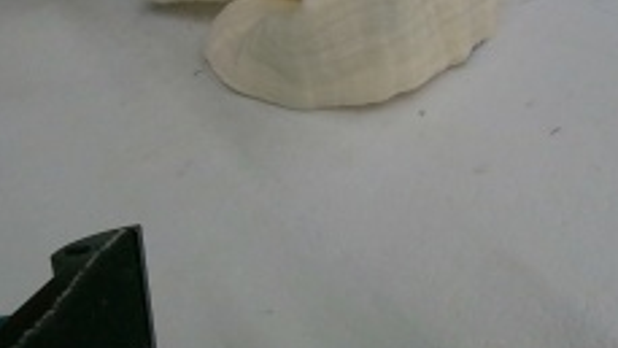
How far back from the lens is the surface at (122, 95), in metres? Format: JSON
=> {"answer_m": 0.224}
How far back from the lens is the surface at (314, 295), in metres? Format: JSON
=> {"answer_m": 0.156}
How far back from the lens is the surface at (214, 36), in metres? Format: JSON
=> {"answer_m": 0.236}
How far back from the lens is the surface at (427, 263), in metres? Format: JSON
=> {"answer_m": 0.161}
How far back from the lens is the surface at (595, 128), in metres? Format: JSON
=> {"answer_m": 0.195}
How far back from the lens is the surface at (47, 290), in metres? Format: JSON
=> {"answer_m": 0.077}
